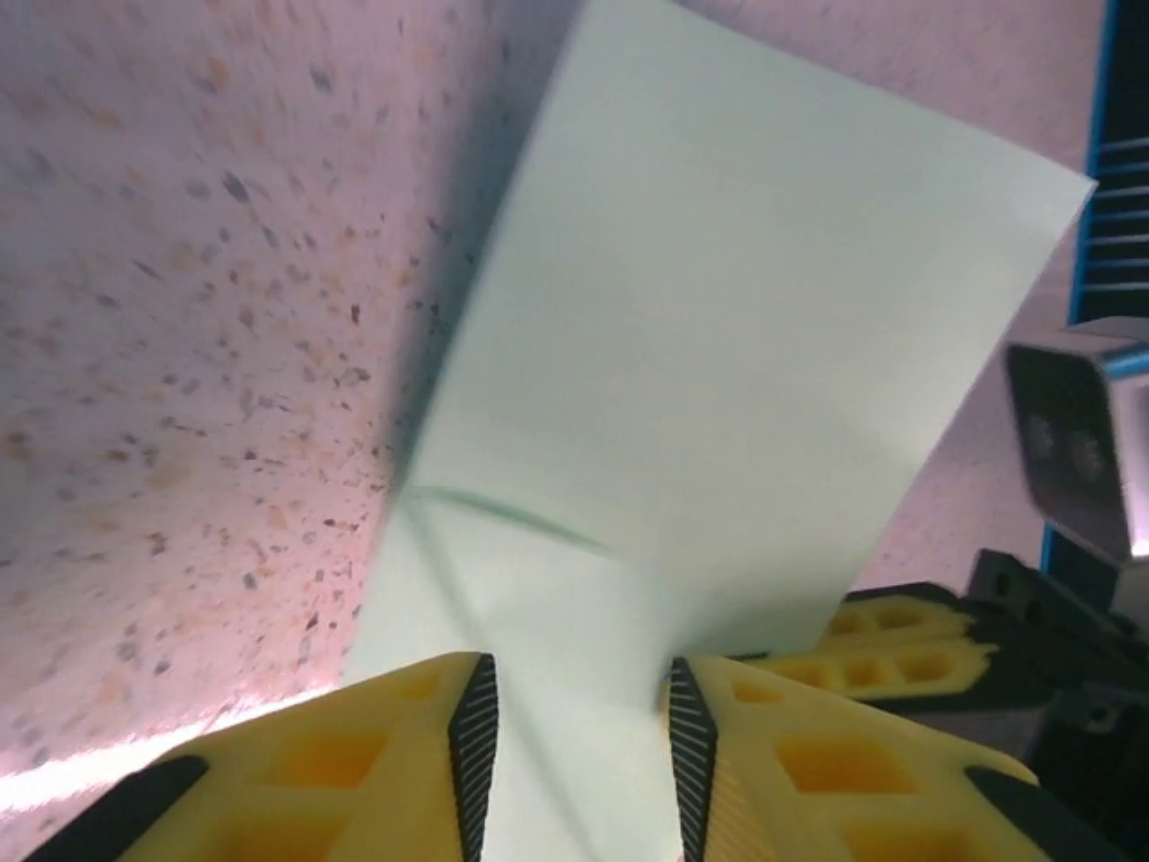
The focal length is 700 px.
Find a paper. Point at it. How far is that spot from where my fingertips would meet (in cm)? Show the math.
Where the fingertips would meet: at (583, 686), depth ≈ 9.3 cm
Paper: at (760, 268), depth ≈ 12.9 cm
Forward = object depth - fingertip depth = 12.9 - 9.3 = 3.6 cm
Right of the fingertips ≈ 3.3 cm
Down from the fingertips ≈ -6.4 cm
Straight-line distance = √(forward² + right² + down²) = √(3.6² + 3.3² + (-6.4)²) = 8.1 cm
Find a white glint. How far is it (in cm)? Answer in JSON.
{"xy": [61, 780], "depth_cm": 10.9}
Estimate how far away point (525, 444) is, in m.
0.14
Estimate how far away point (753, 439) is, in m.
0.14
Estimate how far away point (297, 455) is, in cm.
12.9
